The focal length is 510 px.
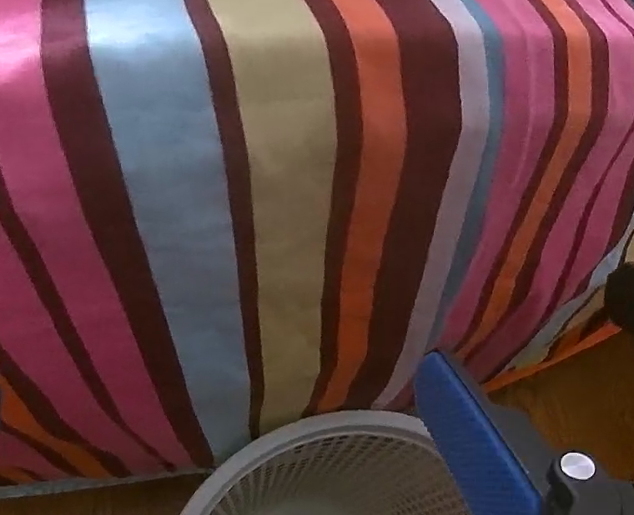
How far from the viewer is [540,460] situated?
0.078m

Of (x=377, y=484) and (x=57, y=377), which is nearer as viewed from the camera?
(x=57, y=377)

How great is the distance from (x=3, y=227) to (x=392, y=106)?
12.7cm

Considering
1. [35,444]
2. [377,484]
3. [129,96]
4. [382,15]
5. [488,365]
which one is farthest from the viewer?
[377,484]

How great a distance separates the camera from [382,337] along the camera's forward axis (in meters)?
0.257

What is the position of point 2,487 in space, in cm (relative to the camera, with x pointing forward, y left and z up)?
(30.8, 22.7, -18.2)

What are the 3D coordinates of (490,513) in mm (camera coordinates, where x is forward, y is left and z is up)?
(81, -33, -45)

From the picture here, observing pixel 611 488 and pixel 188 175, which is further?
pixel 188 175

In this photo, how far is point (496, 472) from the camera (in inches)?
3.19

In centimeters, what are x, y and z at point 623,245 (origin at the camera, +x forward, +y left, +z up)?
(30.0, -20.8, 0.4)

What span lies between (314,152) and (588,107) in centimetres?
12.6

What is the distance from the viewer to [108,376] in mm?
203

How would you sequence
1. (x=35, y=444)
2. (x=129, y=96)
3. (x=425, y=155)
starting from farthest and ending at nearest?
(x=35, y=444)
(x=425, y=155)
(x=129, y=96)

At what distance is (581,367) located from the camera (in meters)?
0.634

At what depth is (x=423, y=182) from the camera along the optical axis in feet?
0.601

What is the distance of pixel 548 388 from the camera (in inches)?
24.02

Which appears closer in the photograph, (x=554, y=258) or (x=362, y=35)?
(x=362, y=35)

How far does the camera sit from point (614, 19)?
0.632 ft

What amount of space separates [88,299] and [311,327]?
0.100m

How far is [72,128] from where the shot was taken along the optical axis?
12.6 centimetres

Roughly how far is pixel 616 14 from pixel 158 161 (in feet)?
0.720

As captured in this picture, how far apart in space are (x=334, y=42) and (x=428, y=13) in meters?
0.040
